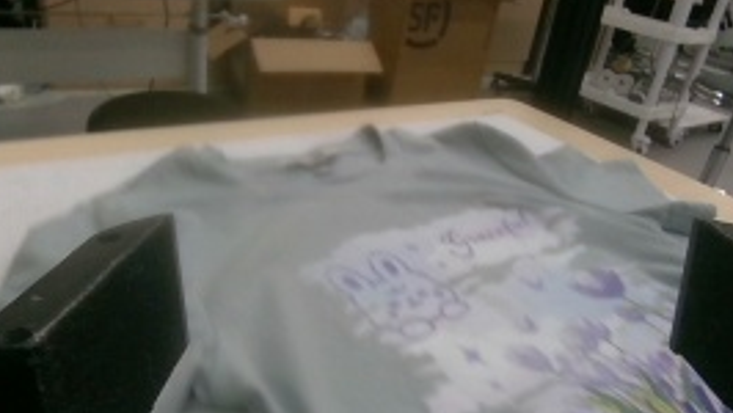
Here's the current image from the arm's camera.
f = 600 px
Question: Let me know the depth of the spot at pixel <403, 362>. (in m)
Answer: about 0.282 m

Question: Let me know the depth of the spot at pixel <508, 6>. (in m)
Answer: about 3.257 m

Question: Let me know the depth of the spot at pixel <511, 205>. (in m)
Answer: about 0.443 m

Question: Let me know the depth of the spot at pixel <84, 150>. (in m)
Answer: about 0.477 m

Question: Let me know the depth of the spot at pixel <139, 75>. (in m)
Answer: about 1.804 m

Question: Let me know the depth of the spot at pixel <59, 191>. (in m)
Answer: about 0.383 m

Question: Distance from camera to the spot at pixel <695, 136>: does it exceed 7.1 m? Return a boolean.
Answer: false

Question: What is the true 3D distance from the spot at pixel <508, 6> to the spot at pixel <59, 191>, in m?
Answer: about 3.212 m

